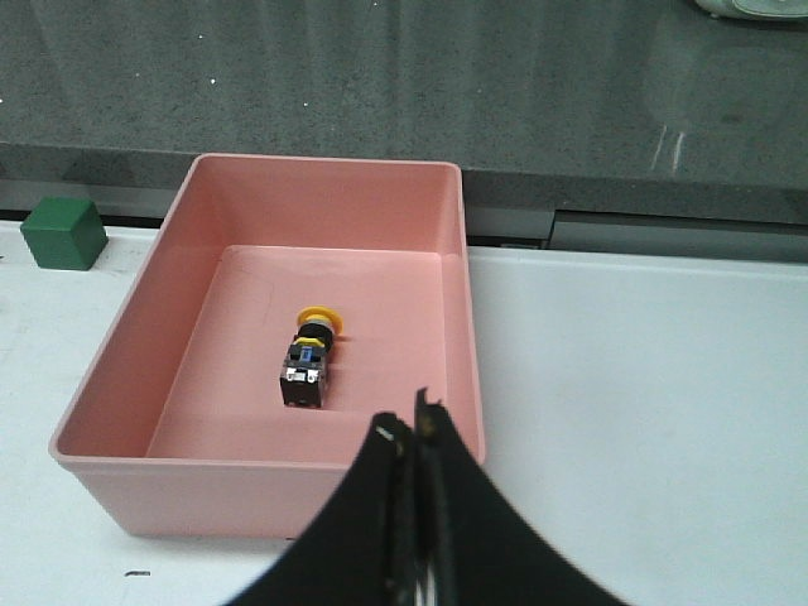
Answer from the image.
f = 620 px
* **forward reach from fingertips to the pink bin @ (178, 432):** 296 mm
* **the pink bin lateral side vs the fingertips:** left
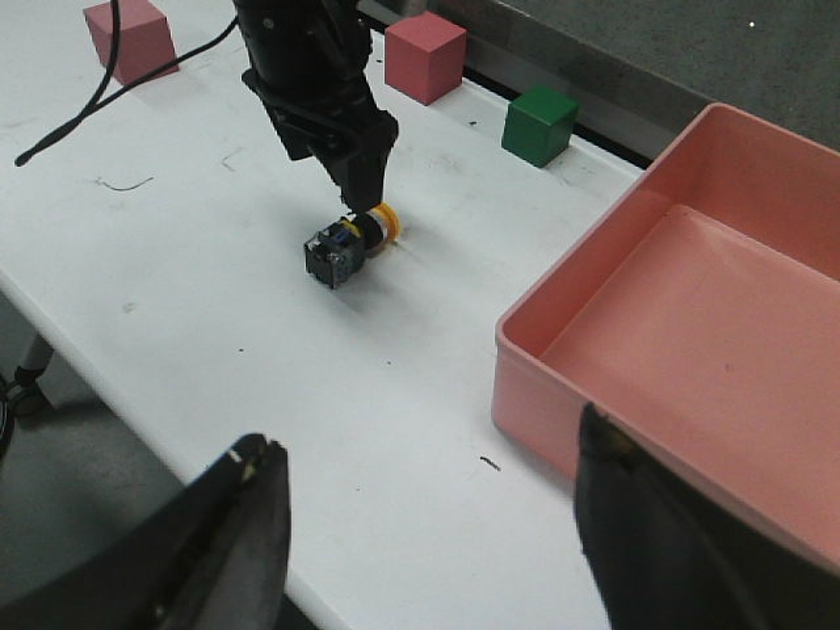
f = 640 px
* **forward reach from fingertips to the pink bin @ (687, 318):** 370 mm
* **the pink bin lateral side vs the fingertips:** right
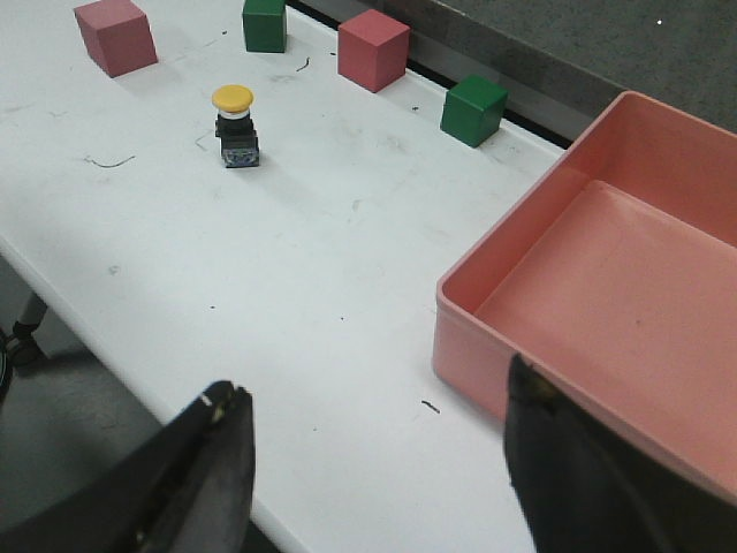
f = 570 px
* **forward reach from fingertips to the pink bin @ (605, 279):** 372 mm
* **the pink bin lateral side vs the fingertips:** right
